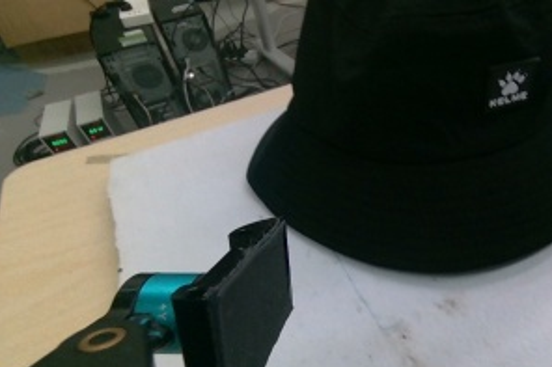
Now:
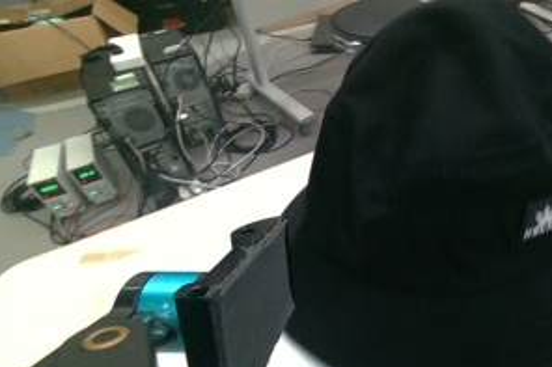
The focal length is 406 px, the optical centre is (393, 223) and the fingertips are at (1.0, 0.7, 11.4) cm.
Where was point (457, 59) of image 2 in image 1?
out of view
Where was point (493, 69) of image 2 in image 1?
out of view
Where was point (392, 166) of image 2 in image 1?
[368, 30]
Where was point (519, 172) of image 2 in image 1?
[481, 33]
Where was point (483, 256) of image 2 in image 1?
[452, 123]
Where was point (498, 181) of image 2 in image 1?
[462, 41]
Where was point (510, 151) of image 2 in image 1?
[473, 12]
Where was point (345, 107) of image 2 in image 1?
out of view
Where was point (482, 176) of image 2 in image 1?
[447, 35]
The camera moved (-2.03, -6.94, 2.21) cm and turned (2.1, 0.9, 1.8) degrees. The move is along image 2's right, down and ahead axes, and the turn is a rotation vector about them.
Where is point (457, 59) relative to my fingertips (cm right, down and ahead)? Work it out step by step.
Same point in image 1: out of view, so can't triangulate
Estimated depth ≈ 20.0 cm
Right of the camera = (x − centre x) × depth ÷ focal length = (457 − 393) × 20.0 ÷ 406 = 3.2 cm
Down from the camera = (y − centre y) × depth ÷ focal length = (59 − 223) × 20.0 ÷ 406 = -8.1 cm
Offset = (right, down, depth) − fingertips = (3.2, -8.1, 20.0) − (1.0, 0.7, 11.4) = (2.2, -8.8, 8.6) cm
Is that point where the fingertips would close? no
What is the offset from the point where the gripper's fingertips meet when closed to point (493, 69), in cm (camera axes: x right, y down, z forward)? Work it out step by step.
Same point in image 1: out of view, so can't triangulate
Estimated depth ≈ 19.4 cm
Right of the camera = (x − centre x) × depth ÷ focal length = (493 − 393) × 19.4 ÷ 406 = 4.8 cm
Down from the camera = (y − centre y) × depth ÷ focal length = (69 − 223) × 19.4 ÷ 406 = -7.4 cm
Offset = (right, down, depth) − fingertips = (4.8, -7.4, 19.4) − (1.0, 0.7, 11.4) = (3.8, -8.1, 8.0) cm
Is that point where the fingertips would close? no
